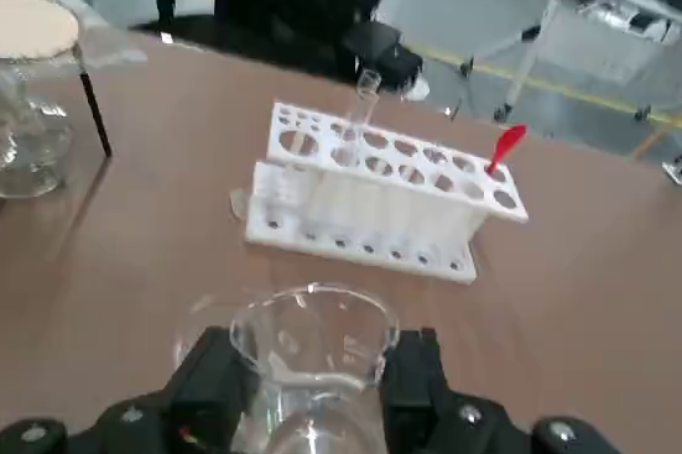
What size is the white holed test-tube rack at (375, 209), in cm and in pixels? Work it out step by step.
Actual size ≈ 21.8 cm
Edge pixels: (254, 170), (488, 216)
Apparent size = sqrt((488 - 254)^2 + (216 - 170)^2) = 238 px
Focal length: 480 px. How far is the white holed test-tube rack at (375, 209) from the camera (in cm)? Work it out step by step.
Depth = focal length * actual size / apparent size = 480 * 21.8 / 238 = 44.0 cm
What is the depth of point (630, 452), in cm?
38.4
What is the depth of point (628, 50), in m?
2.371
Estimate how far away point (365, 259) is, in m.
0.430
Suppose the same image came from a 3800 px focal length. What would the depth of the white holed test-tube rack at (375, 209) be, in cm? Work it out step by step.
Depth = focal length * actual size / apparent size = 3800 * 21.8 / 238 = 348.1 cm
